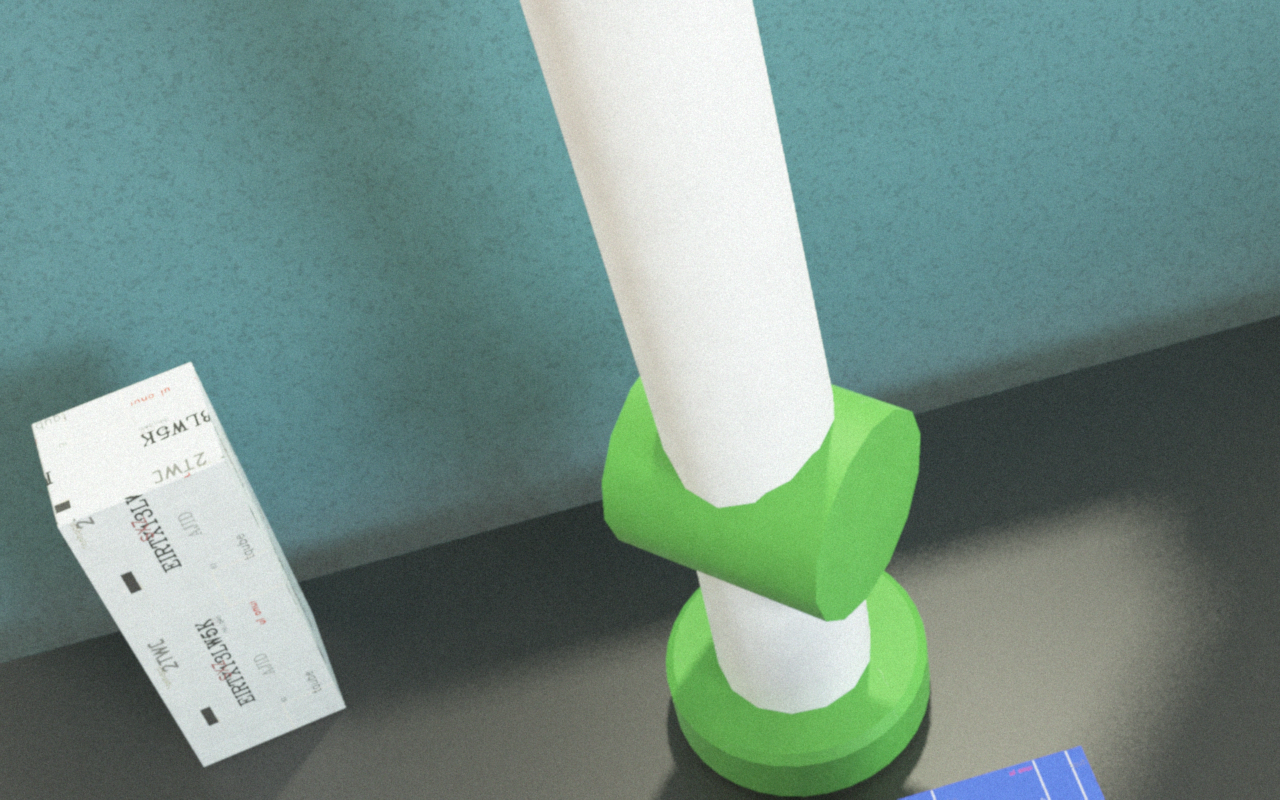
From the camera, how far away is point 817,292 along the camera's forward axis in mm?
1110

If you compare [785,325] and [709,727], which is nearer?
[785,325]

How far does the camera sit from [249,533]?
0.944 meters

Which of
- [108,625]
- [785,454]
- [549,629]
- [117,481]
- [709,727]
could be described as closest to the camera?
[785,454]

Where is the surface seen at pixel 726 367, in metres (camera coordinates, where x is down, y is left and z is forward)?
(-0.012, -0.032, 0.780)

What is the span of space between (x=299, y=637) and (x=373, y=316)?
16.5cm

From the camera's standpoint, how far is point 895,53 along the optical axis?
100.1 centimetres

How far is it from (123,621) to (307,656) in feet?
0.329

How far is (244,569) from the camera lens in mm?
958

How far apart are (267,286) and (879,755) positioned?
368mm

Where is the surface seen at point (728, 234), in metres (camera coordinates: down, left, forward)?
(-0.057, -0.030, 0.725)

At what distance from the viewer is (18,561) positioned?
3.707 feet

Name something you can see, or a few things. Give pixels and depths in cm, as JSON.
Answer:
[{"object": "box", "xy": [187, 563], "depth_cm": 94.2}]

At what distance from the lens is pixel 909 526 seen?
1.073 meters

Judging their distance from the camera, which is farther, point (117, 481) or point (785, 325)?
point (117, 481)

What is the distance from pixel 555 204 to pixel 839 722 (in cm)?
28.2

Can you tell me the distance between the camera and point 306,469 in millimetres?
1125

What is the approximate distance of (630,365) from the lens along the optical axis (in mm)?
1120
